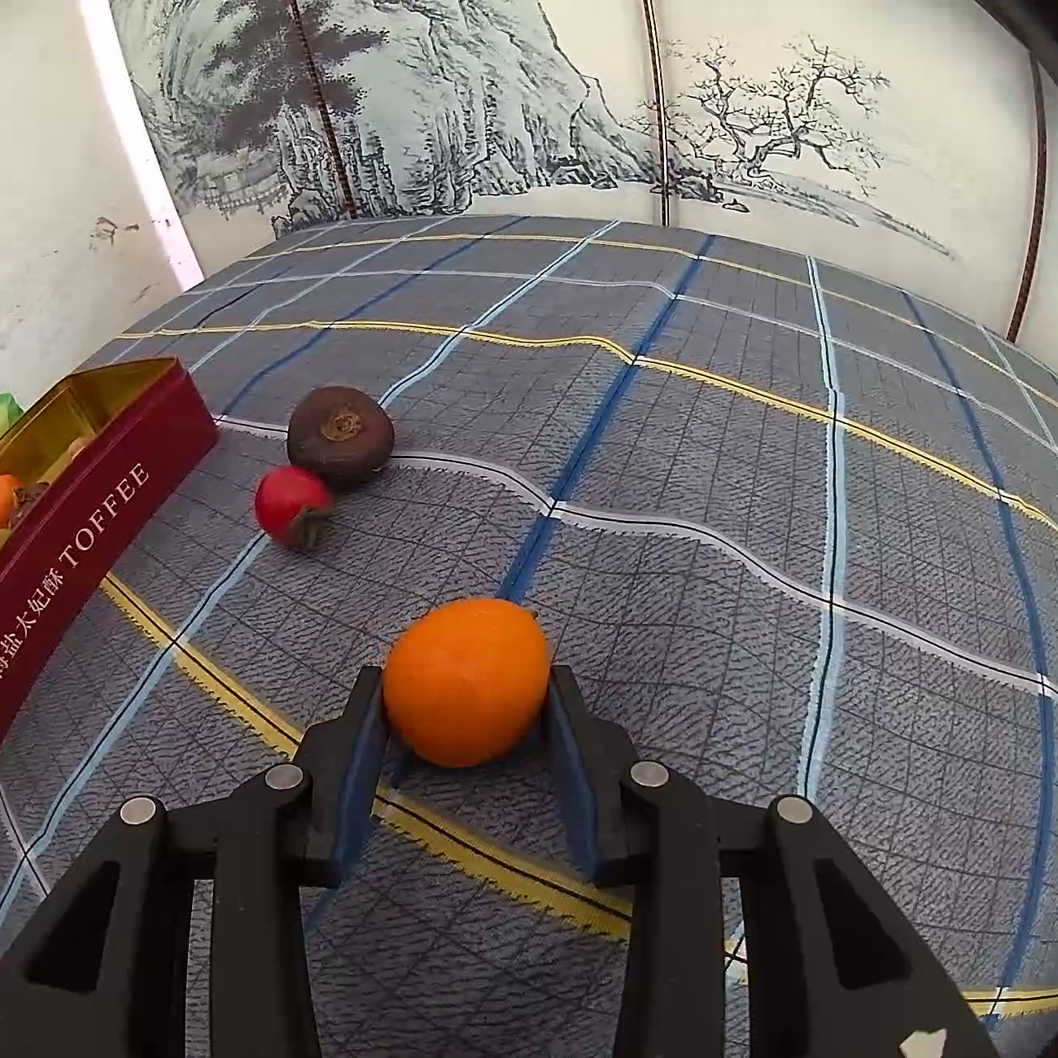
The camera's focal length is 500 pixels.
The orange fruit at 465,677 measures 1.4 in across.
The brown fruit at 338,431 has a depth from the camera of 7.1 in.
The orange fruit at 465,677 is at a depth of 3.9 in.
